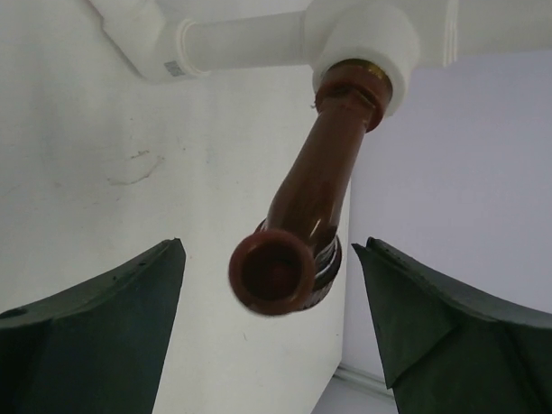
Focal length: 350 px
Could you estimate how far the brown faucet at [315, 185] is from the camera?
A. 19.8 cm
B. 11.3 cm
B
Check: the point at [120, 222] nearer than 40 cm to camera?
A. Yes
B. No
A
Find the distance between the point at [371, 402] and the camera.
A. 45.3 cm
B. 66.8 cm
B
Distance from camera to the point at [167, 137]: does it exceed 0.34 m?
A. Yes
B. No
B
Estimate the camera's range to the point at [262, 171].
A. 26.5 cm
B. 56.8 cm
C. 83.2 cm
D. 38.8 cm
D
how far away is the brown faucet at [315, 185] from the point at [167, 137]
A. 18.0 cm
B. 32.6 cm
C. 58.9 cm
A
